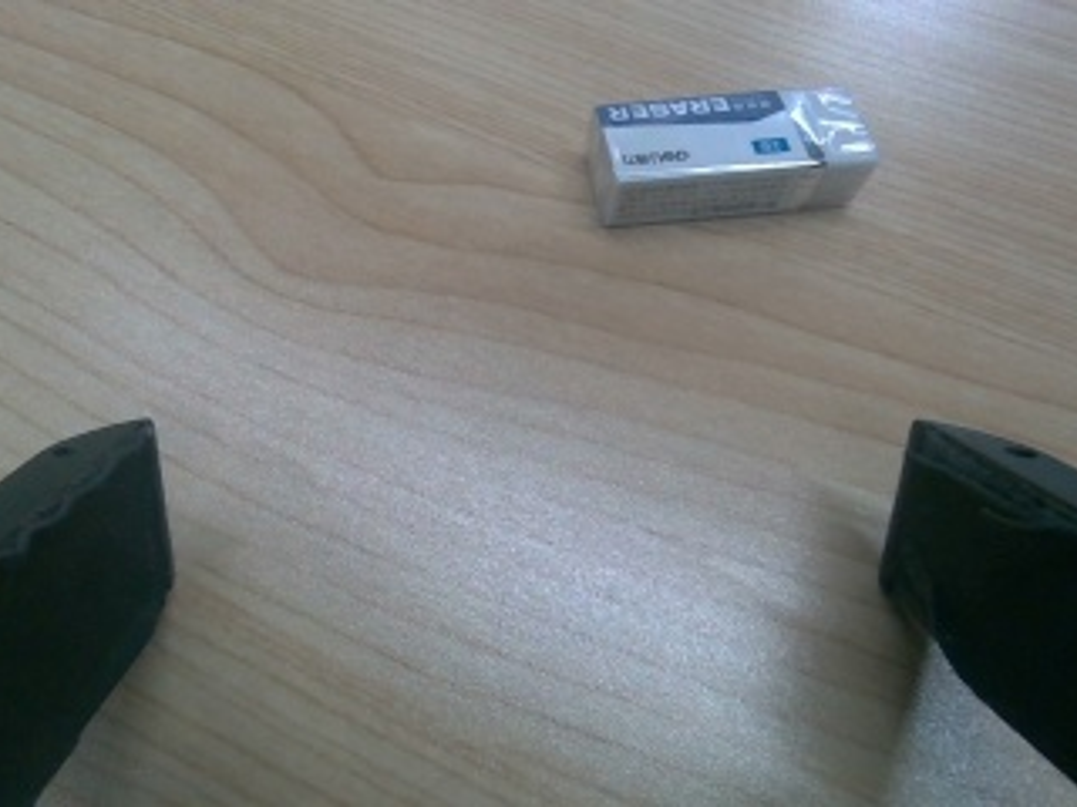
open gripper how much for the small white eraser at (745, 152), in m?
0.019 m
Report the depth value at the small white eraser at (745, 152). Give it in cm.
11.4 cm
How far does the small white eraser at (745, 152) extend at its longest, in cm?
4.4 cm
